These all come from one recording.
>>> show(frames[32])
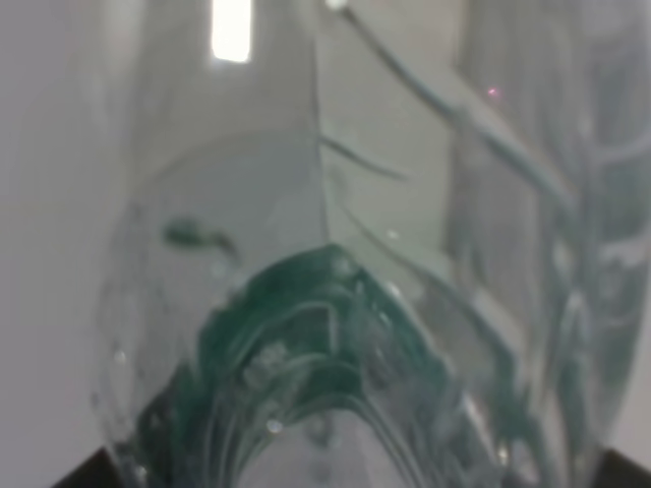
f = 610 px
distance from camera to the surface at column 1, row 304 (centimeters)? 21.3
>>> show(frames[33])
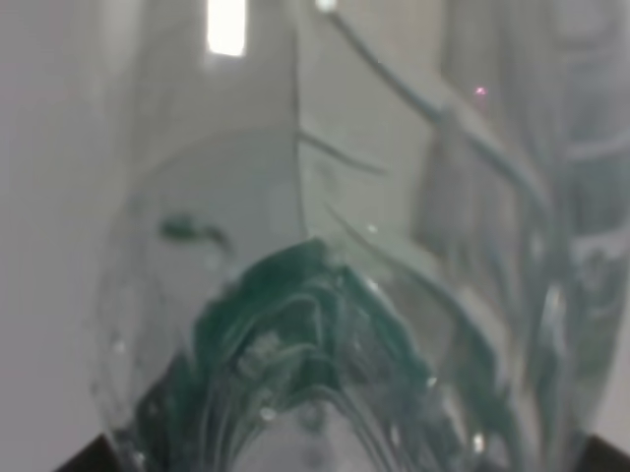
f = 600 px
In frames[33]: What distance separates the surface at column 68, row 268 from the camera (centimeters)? 21.9
